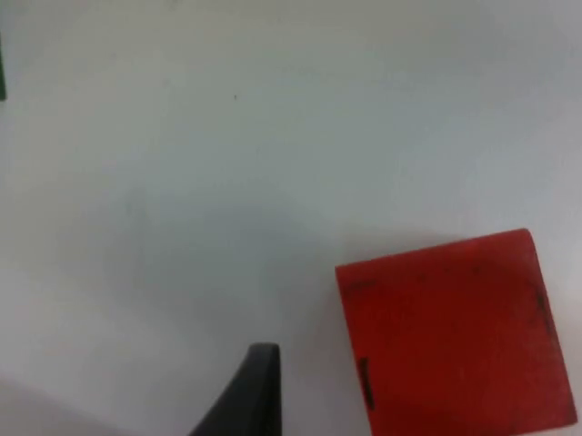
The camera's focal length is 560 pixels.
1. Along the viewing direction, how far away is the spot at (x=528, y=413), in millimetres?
132 millimetres
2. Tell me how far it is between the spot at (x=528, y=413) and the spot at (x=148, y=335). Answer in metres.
0.124 metres
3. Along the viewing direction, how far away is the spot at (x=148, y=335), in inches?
7.7 inches
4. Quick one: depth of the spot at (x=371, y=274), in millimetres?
140 millimetres
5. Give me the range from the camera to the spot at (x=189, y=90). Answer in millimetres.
200 millimetres
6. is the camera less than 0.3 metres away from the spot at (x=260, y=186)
yep
